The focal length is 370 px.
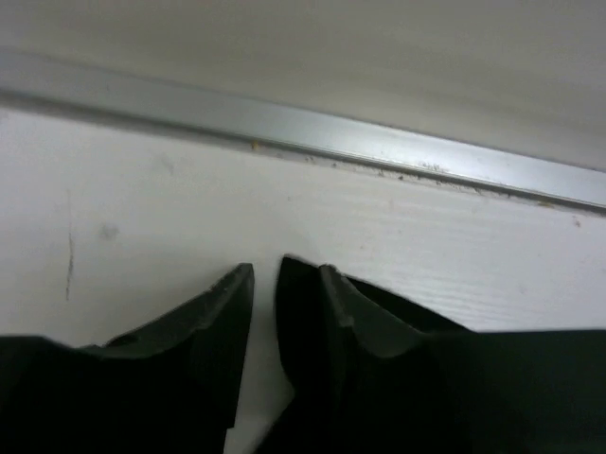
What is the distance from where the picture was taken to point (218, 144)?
16.7cm

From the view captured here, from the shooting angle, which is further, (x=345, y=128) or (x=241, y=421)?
(x=345, y=128)

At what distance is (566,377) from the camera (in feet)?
0.099

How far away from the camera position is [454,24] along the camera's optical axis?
0.173m

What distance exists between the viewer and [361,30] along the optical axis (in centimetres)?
17.1

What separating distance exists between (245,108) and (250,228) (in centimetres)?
5.7

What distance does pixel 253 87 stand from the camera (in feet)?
0.563

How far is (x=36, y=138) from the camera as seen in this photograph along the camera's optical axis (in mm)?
158

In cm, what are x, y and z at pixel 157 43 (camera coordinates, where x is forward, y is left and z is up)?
(16.7, 6.3, 8.7)

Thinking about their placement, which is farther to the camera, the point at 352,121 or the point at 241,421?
the point at 352,121

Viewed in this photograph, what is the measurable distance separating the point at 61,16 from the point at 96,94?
0.126 feet

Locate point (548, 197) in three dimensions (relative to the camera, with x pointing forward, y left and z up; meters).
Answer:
(0.177, -0.123, 0.017)

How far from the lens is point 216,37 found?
16.8cm

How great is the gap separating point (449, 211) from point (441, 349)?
5.78 inches

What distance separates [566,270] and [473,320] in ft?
0.174

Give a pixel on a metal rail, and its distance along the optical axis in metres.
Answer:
(378, 142), 0.174 metres

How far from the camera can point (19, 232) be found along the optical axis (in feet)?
0.490
